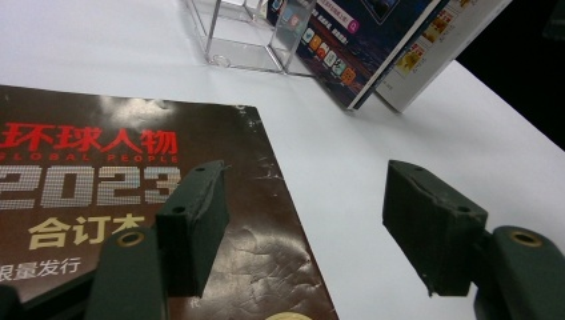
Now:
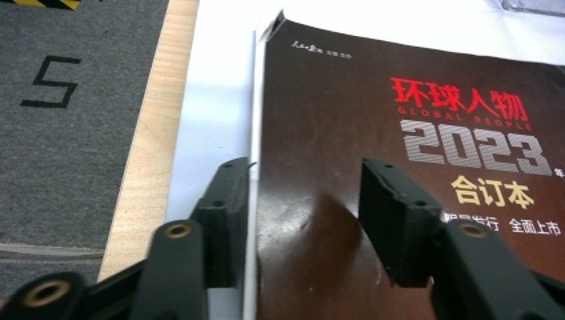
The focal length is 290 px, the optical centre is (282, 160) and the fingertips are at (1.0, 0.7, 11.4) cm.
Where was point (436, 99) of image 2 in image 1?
[63, 141]
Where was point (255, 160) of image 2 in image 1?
out of view
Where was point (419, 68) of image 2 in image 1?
[57, 113]
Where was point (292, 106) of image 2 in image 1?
out of view
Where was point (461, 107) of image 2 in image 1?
[95, 146]
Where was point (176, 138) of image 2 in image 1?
out of view
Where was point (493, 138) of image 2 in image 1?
[124, 173]
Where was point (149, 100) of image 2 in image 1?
out of view
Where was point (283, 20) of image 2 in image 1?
out of view
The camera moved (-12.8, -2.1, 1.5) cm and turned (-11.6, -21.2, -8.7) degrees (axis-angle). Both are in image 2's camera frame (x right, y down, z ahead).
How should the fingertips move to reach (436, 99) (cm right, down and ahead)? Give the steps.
Same point in image 1: (63, 141)
Lens distortion: small
Corrected for the turn = (63, 141) rotated by (11.6, 21.2, 8.7) degrees = (203, 67)
Disparity in x = 203 - 436 = -233 px
Pixels from centre = 203 - 282 = -79 px
Depth = (focal length * move right - pixels from centre * move ahead) / disparity = (290 * (-12.8) - (-79) * 1.5) / (-233) = (-3712 - (-118.5)) / (-233) = -3593.5 / (-233) = 15.4 cm
Right of the camera = (x - centre x) * depth / focal length = (436 - 282) * 15.4 / 290 = 8.2 cm
Down from the camera = (y - centre y) * depth / focal length = (99 - 160) * 15.4 / 290 = -3.2 cm
From the fingertips = (right, down, depth) - fingertips = (8.2, -3.2, 15.4) - (1.0, 0.7, 11.4) = (7.2, -3.9, 4.0) cm
Between the fingers? no
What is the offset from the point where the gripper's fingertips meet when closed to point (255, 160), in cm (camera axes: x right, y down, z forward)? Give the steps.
Same point in image 1: out of view, so can't triangulate
Estimated depth: about 11.6 cm
Right of the camera = (x - centre x) * depth / focal length = (255 - 282) * 11.6 / 290 = -1.1 cm
Down from the camera = (y - centre y) * depth / focal length = (160 - 160) * 11.6 / 290 = 0.0 cm
From the fingertips = (right, down, depth) - fingertips = (-1.1, 0.0, 11.6) - (1.0, 0.7, 11.4) = (-2.1, -0.7, 0.2) cm
Between the fingers? maybe
